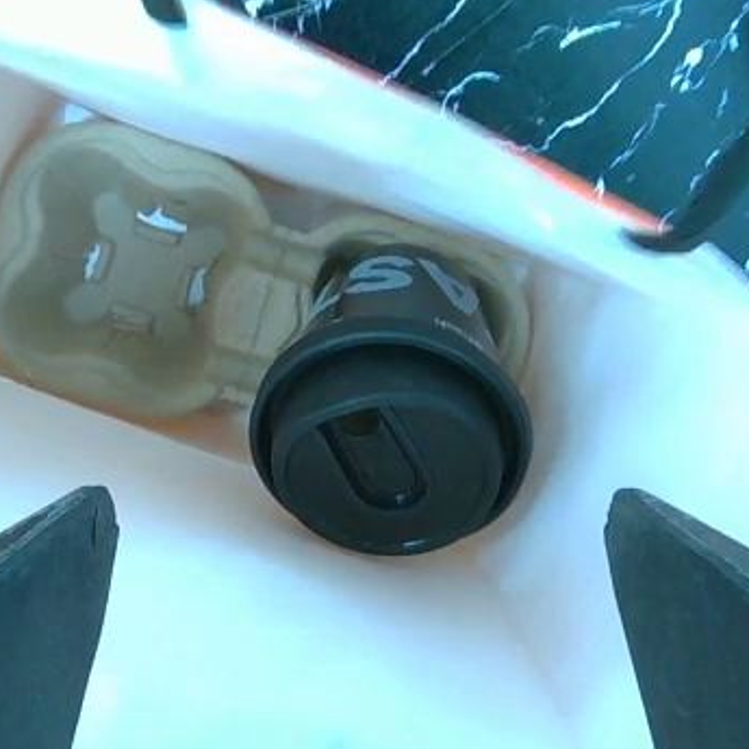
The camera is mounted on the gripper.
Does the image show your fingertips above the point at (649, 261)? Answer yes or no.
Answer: No.
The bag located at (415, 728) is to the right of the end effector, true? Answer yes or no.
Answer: Yes.
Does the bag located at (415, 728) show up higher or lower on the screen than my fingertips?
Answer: Lower.
